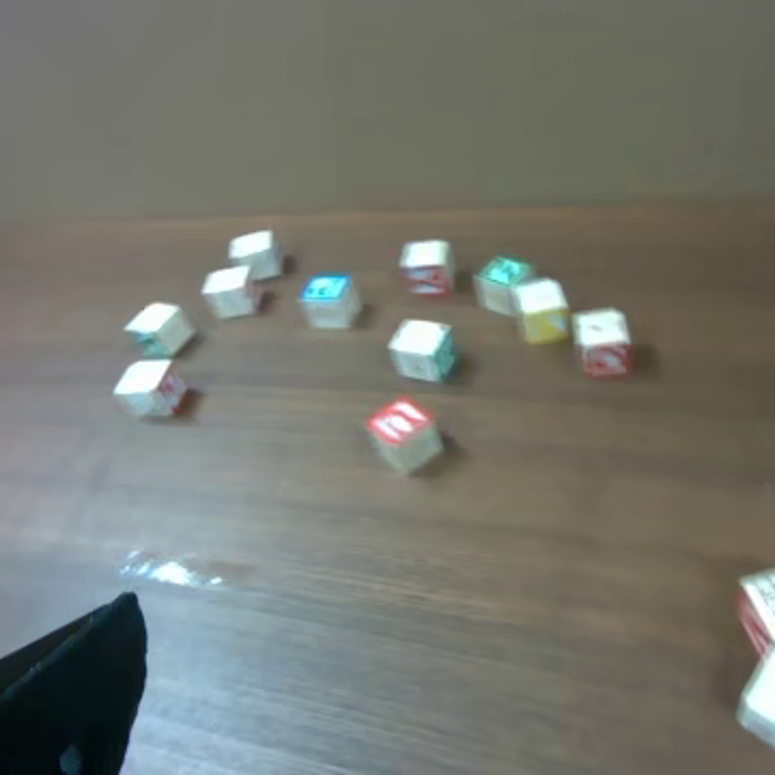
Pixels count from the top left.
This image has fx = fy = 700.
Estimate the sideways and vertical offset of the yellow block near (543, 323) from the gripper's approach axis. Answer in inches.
Move 1.6 inches to the right and 3.6 inches down.
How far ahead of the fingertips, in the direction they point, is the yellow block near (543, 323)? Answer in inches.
It's 15.3 inches.
